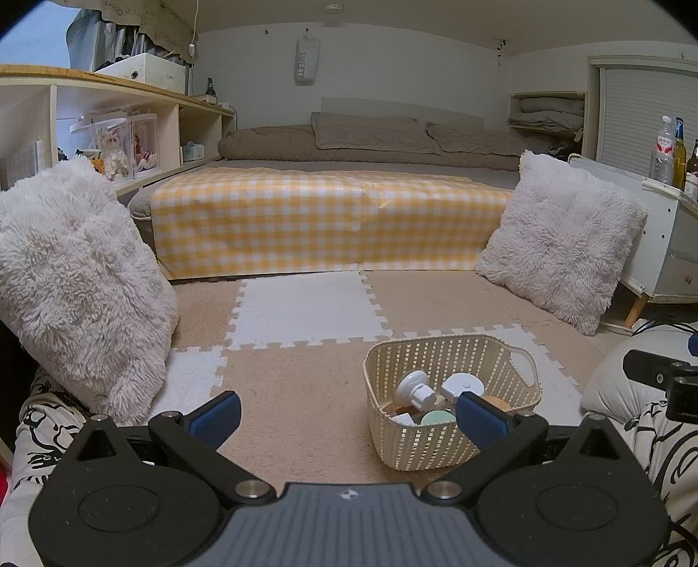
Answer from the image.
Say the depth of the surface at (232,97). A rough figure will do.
162 cm

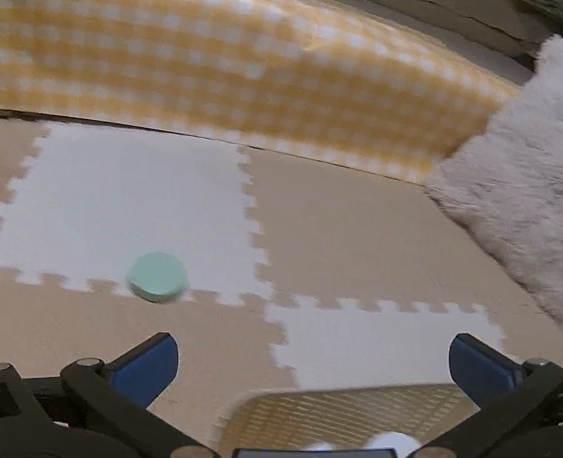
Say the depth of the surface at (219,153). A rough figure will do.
56 cm

